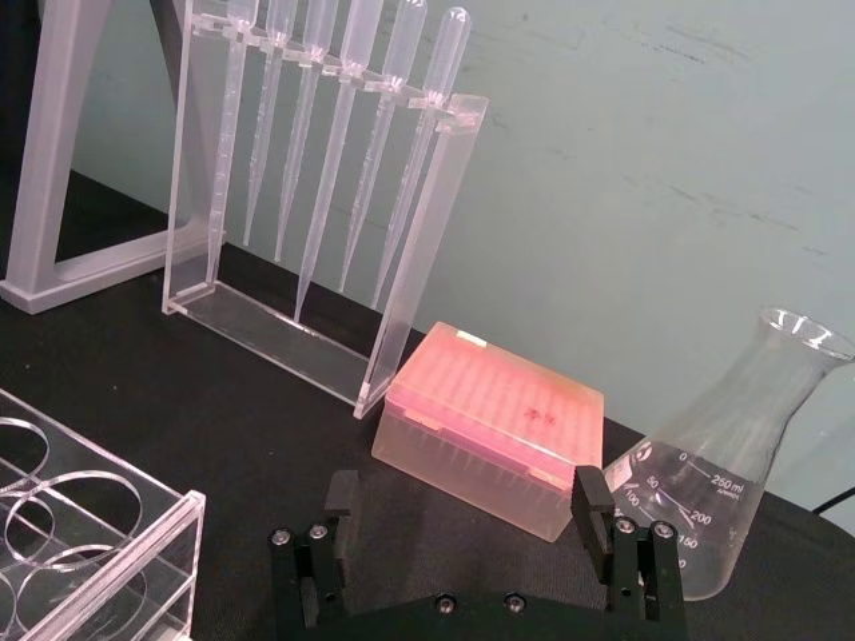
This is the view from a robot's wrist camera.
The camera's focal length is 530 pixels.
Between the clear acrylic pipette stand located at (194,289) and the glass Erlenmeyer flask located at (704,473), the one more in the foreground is the glass Erlenmeyer flask.
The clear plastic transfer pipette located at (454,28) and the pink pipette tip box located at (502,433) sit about 7.5 inches from each other.
